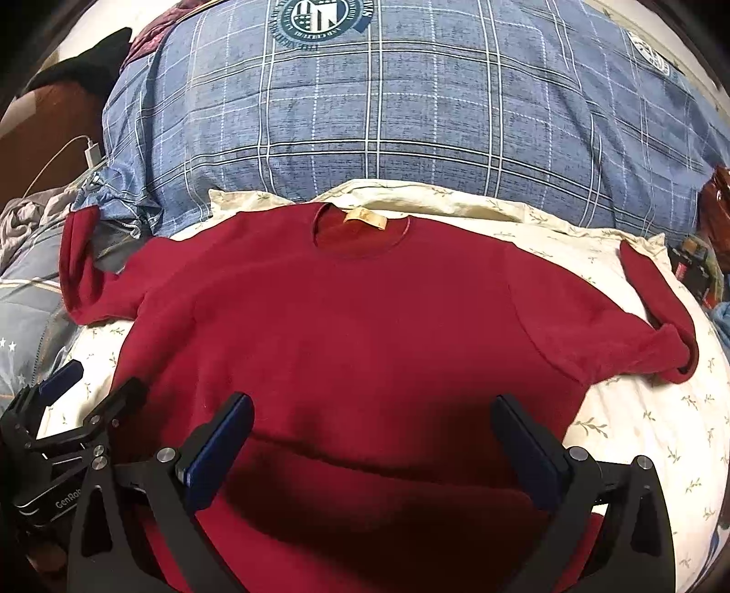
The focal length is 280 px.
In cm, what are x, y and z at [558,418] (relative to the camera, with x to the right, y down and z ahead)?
(9.9, 5.6, 11.4)

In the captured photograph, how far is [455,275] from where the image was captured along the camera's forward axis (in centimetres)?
22.0

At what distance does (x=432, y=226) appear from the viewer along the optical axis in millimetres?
281

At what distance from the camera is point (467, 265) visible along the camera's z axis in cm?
22.9

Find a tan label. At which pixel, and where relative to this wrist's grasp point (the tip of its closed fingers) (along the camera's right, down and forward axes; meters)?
(366, 218), offset (-0.004, -0.138, 0.165)

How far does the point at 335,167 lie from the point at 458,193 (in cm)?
16.1

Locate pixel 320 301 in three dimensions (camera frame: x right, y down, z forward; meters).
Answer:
(-0.035, -0.008, 0.203)

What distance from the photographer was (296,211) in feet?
1.001

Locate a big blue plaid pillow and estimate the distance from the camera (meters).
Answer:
(410,114), 0.286 meters

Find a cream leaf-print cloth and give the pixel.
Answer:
(639, 419)

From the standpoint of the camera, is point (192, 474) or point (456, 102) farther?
point (456, 102)

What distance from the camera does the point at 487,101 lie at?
0.850 feet

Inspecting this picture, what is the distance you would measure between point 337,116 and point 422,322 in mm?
295

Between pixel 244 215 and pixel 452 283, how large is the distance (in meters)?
0.257

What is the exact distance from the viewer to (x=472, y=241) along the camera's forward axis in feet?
0.839

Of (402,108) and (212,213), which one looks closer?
(402,108)

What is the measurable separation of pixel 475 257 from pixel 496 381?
0.130 metres

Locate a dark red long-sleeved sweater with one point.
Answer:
(356, 329)

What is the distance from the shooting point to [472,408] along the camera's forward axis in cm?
13.5

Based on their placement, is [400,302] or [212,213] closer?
[400,302]

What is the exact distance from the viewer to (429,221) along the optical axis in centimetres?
28.6
